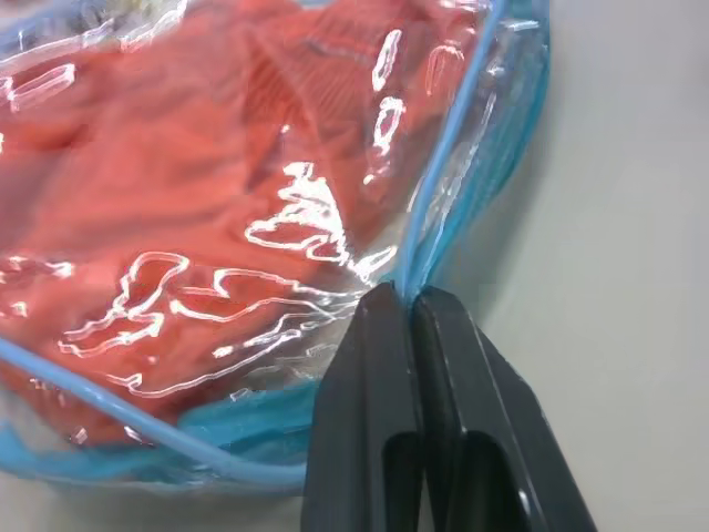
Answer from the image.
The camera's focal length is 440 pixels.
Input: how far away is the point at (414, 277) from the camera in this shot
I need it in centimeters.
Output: 9.1 centimeters
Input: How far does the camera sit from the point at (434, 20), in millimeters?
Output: 151 millimeters
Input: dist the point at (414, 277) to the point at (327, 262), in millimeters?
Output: 29 millimeters
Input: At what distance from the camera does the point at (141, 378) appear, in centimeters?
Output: 9.4 centimeters
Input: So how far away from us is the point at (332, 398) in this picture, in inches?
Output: 2.5 inches
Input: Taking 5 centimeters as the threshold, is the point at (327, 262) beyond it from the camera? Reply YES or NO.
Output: YES
